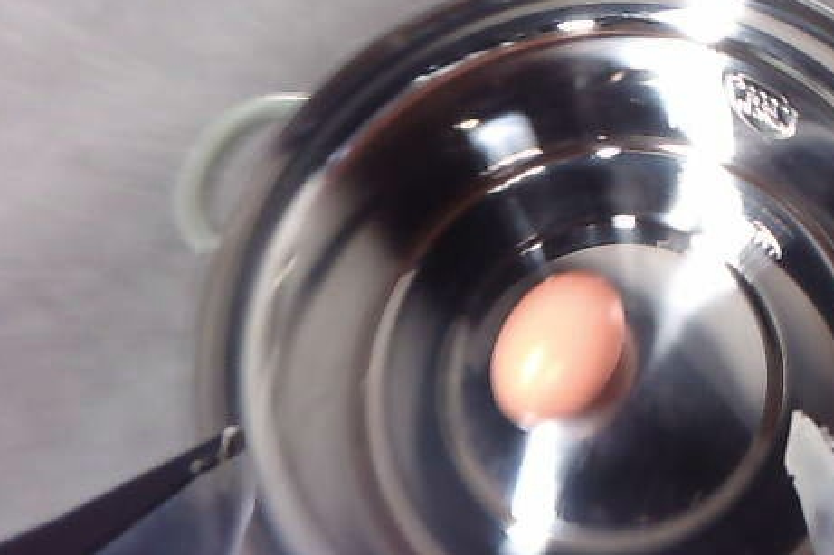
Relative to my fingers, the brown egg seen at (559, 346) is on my right.
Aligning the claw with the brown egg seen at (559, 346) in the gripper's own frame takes 0.011 m to the right and 0.044 m down.
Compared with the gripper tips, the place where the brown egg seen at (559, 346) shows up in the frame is higher.
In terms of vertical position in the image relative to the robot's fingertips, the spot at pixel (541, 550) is further down.
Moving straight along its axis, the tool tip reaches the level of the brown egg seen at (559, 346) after 0.136 m.
